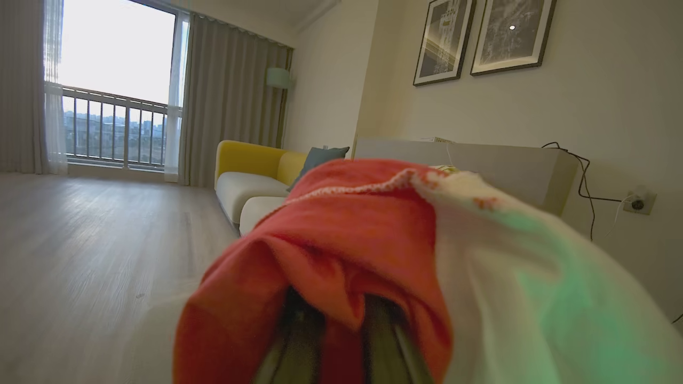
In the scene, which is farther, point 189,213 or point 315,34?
point 315,34

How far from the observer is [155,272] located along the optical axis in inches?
49.33

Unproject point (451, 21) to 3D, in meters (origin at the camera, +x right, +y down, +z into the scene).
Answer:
(0.805, -1.243, 1.887)

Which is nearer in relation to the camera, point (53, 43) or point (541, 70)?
point (541, 70)

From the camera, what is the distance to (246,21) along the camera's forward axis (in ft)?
10.663

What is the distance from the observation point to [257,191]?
186.3 cm

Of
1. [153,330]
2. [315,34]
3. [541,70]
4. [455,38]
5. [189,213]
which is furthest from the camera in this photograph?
[315,34]

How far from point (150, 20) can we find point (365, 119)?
279.7 cm

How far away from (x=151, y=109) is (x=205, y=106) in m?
0.603

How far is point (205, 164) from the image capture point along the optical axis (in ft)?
11.133

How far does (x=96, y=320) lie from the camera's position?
889mm

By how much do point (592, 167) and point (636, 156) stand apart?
0.159 meters

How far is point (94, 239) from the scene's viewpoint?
146.3 cm

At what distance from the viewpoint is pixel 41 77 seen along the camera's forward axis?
2.445 meters

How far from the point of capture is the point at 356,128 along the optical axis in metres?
2.302

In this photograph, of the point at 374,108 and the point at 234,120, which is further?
the point at 234,120

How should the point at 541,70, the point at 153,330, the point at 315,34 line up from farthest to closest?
1. the point at 315,34
2. the point at 541,70
3. the point at 153,330

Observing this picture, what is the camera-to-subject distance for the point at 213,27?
10.309 ft

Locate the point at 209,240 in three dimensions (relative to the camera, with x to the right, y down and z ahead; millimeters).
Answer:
(-852, 312, 1732)

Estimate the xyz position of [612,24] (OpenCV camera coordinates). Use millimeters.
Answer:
(1269, -789, 1166)

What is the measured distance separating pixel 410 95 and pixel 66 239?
245.1 centimetres

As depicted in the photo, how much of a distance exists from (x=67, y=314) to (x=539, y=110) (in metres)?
2.264

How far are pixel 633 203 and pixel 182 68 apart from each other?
4052 millimetres
